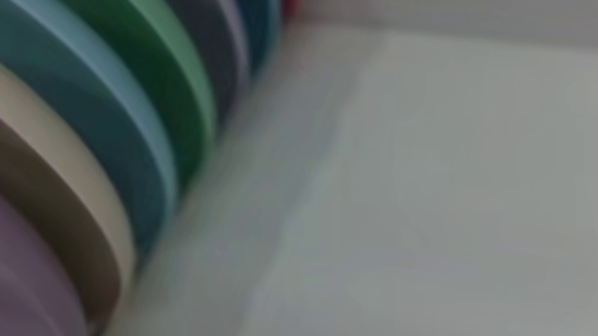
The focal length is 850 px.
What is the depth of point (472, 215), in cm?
39.8
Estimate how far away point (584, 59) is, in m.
0.447
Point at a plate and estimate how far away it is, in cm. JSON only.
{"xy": [3, 130], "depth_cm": 29.6}
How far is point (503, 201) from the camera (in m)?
0.399
